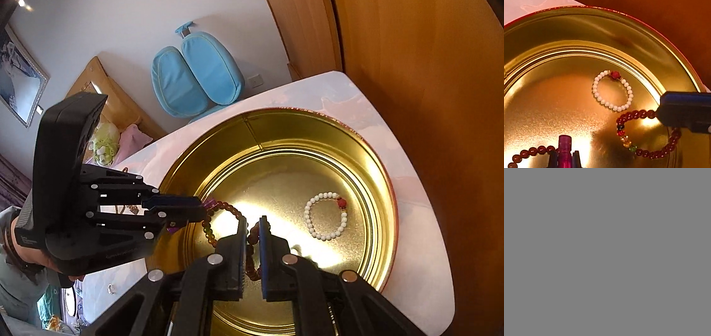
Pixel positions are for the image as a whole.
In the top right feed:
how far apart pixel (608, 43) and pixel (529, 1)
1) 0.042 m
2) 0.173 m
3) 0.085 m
2)
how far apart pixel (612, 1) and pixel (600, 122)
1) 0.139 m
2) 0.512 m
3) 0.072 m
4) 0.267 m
4)
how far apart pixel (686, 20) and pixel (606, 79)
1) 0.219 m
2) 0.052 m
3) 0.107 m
1)
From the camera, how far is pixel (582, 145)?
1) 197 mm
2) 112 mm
1)
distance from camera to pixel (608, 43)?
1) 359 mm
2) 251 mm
2)
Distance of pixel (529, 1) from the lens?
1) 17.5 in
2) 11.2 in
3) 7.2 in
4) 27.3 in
2)
